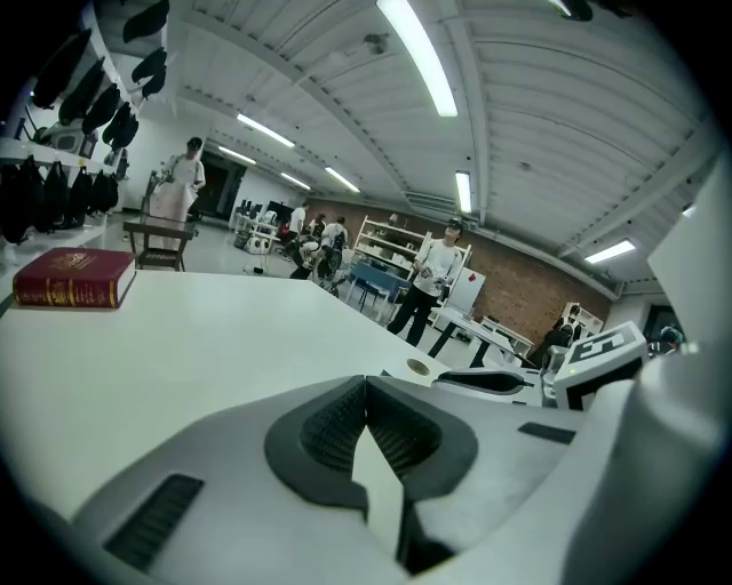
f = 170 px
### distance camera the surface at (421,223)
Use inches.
approximately 174.8 in

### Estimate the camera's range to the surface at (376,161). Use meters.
approximately 2.920 m

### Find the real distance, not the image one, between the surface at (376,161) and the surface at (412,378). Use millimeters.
approximately 3782 mm

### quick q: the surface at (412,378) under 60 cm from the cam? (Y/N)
Y

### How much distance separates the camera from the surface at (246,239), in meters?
approximately 3.730 m

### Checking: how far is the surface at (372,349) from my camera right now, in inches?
approximately 15.4 in

